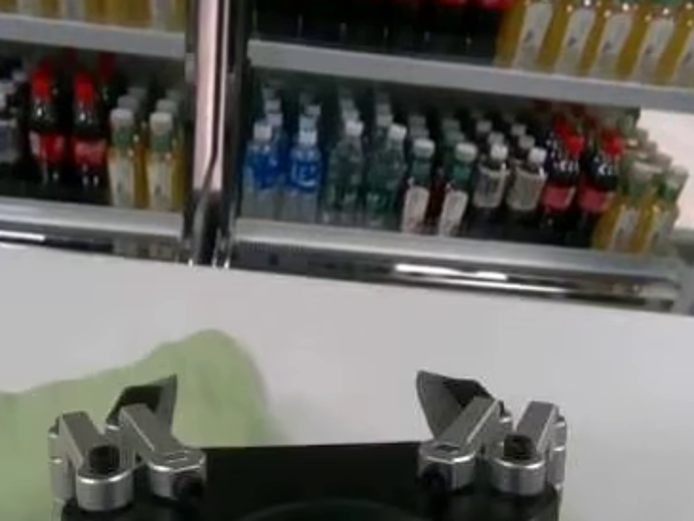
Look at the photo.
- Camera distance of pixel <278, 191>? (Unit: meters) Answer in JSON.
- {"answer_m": 1.183}
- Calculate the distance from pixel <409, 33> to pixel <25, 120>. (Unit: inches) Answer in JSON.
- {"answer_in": 27.4}
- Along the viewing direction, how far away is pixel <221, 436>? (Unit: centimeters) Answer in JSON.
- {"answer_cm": 25.1}
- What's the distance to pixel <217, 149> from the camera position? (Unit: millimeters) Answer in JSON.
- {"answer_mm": 1068}
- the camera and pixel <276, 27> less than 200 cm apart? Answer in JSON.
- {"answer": true}
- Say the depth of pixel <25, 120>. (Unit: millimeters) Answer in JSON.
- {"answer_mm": 1115}
